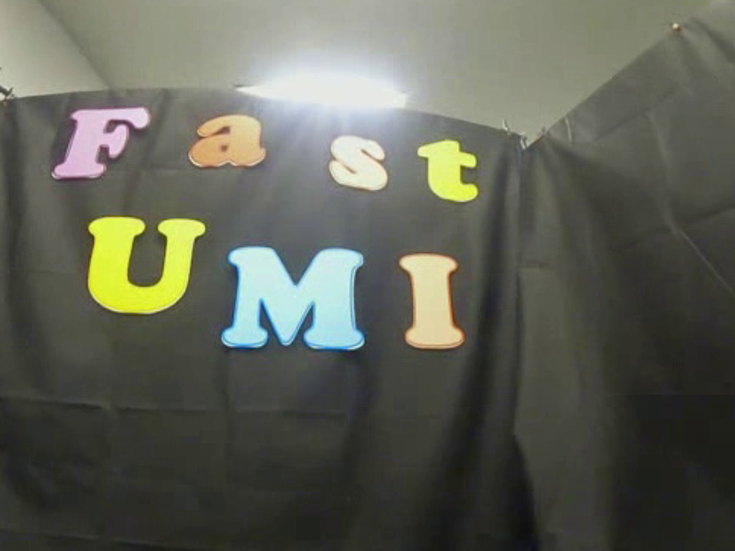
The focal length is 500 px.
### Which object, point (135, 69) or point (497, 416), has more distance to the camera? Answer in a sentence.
Between point (135, 69) and point (497, 416), the greater distance from the camera belongs to point (135, 69).

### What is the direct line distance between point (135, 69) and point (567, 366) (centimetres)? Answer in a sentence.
A straight line from point (135, 69) to point (567, 366) would be 325 centimetres long.

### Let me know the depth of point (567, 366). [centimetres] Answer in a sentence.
From the viewpoint of this photo, point (567, 366) is 109 centimetres away.

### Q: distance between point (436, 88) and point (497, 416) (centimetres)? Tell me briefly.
The straight-line distance between point (436, 88) and point (497, 416) is 256 centimetres.

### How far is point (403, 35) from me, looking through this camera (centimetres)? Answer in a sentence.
As far as I can tell, point (403, 35) is 261 centimetres from the camera.

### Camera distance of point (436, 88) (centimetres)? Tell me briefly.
The camera is separated from point (436, 88) by 299 centimetres.

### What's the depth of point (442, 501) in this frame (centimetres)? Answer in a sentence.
As far as I can tell, point (442, 501) is 108 centimetres from the camera.

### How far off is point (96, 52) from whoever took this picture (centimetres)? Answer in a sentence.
From the viewpoint of this photo, point (96, 52) is 263 centimetres away.

